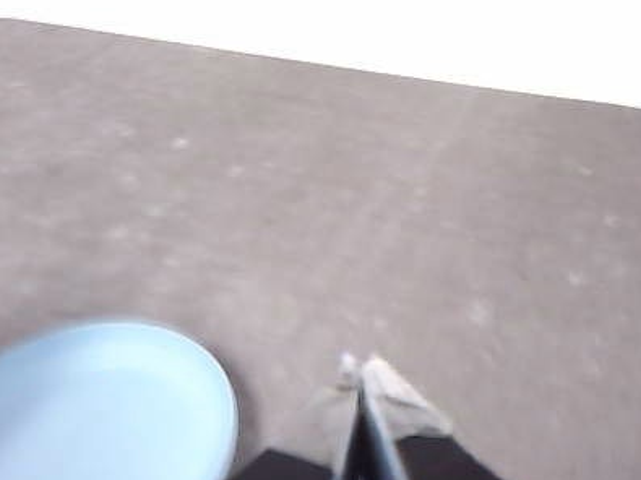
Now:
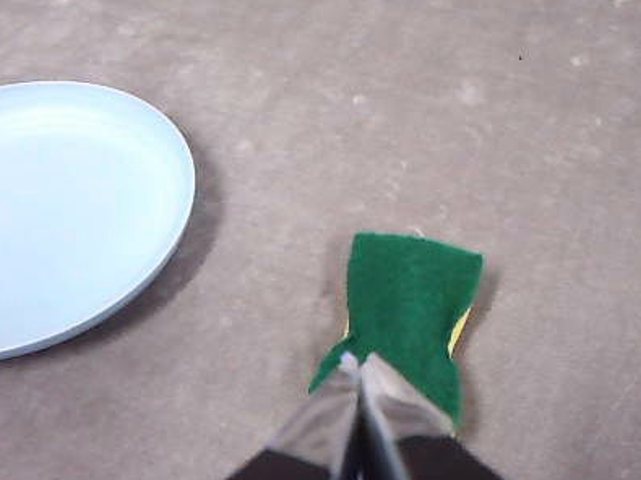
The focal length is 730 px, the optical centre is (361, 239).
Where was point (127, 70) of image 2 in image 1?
[174, 301]
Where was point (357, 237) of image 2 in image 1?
hidden
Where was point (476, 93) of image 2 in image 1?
[485, 313]
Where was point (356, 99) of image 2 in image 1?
[377, 323]
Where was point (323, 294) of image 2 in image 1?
out of view
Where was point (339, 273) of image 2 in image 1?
out of view
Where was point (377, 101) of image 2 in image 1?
[396, 324]
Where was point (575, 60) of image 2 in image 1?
[573, 278]
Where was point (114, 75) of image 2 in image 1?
[163, 306]
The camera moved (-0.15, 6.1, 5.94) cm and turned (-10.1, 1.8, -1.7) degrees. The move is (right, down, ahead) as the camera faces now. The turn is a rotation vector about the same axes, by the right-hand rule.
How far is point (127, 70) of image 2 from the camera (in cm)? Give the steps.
In image 1: (174, 301)
Lens distortion: small
Corrected for the turn = (174, 301) rotated by (10.1, -1.8, 1.7) degrees = (149, 166)
Disparity in y = 166 − 70 = 96 px
Pixels from centre = 166 − 239 = -73 px
Depth = (focal length × move down − pixels from centre × move ahead) ÷ disparity = (730 × 6.1 − (-73) × 5.94) ÷ 96 = (4453 − (-433.62)) ÷ 96 = 4886.62 ÷ 96 = 50.9 cm
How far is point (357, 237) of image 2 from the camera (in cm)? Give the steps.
In image 1: hidden, so can't triangulate
Depth ≈ 37.5 cm
